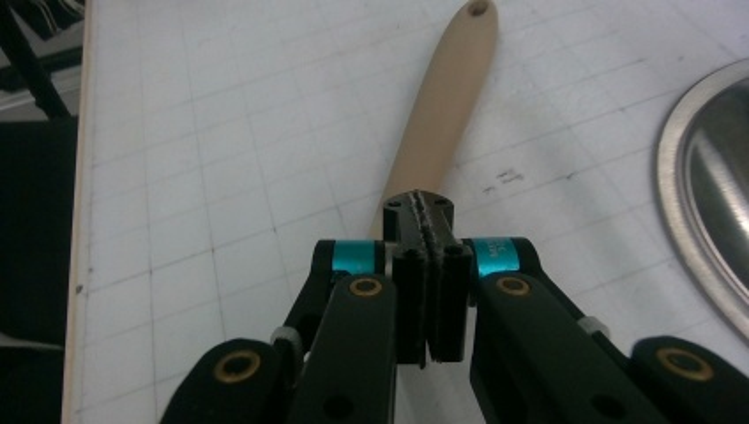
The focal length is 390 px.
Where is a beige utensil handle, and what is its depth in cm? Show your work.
Pixel: (463, 52)
Endpoints: (412, 112), (463, 131)
Apparent size = √((463 − 412)² + (131 − 112)²) = 54 px
Physical size ≈ 2.2 cm
Depth = focal length × physical size / apparent size = 390 × 2.2 / 54 = 15.9 cm
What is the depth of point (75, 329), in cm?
13.2
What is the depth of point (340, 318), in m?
0.061
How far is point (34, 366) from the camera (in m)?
0.226
